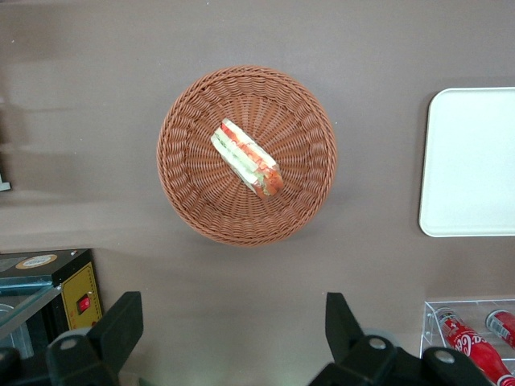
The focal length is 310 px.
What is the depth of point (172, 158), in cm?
52.8
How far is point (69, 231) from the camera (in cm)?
59.5
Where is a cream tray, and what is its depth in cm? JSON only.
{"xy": [471, 161], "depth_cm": 55.8}
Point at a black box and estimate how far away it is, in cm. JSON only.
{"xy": [56, 281], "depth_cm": 48.8}
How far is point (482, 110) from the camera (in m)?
0.540
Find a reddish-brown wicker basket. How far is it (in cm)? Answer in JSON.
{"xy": [186, 197], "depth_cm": 54.6}
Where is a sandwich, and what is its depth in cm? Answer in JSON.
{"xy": [245, 158], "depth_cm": 45.9}
